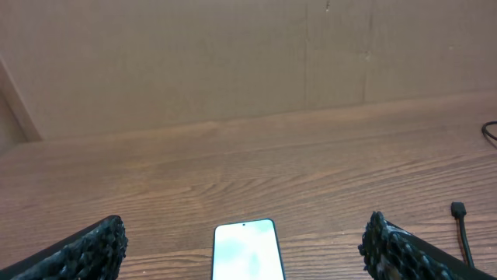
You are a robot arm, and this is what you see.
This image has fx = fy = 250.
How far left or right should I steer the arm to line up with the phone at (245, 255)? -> Maybe 0.3cm to the left.
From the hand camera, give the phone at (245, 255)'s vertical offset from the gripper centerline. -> Roughly 16.6cm down.
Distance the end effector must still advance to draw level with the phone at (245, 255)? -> The phone at (245, 255) is 12.4cm ahead.
